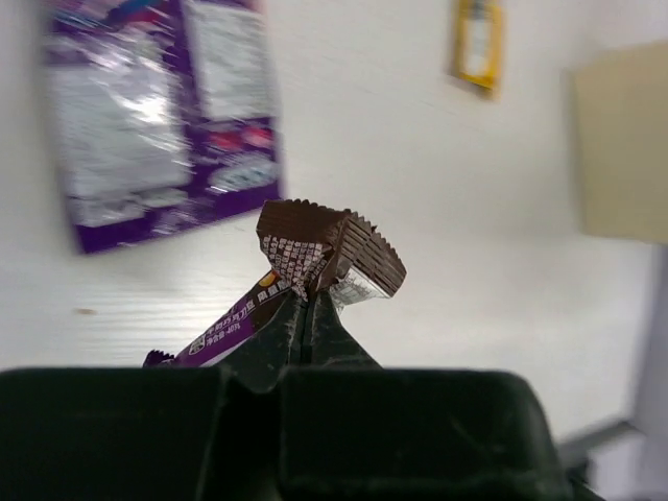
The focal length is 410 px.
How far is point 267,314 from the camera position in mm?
145

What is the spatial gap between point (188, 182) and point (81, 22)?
90 mm

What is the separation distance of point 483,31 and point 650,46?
0.168m

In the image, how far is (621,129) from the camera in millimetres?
436

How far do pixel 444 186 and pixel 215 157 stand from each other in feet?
0.813

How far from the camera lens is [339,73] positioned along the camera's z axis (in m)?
0.319

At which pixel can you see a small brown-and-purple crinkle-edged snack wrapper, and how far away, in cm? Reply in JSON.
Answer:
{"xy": [327, 256], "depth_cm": 13.3}

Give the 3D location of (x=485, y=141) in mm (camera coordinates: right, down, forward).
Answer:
(173, -123, 441)

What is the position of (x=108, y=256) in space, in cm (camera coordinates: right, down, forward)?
(-12.9, 0.1, 24.0)

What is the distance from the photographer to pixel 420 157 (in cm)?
38.5

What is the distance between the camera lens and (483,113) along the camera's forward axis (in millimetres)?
432

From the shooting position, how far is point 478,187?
17.49 inches

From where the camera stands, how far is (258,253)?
0.299m

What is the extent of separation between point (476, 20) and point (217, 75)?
0.279 m

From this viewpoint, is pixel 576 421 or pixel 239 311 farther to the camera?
pixel 576 421

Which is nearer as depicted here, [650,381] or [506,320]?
[506,320]

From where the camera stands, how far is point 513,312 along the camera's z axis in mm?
525
